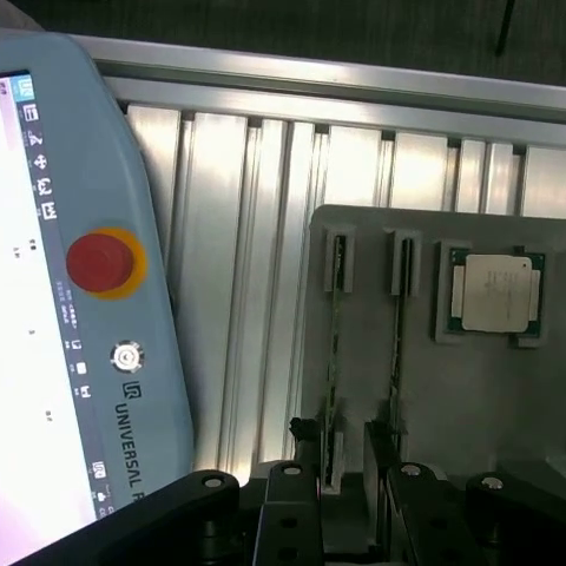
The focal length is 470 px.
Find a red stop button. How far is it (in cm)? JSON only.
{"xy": [100, 260], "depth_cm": 22.4}
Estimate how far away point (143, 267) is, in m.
0.24
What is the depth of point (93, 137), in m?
0.24
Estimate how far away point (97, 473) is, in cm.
25.0
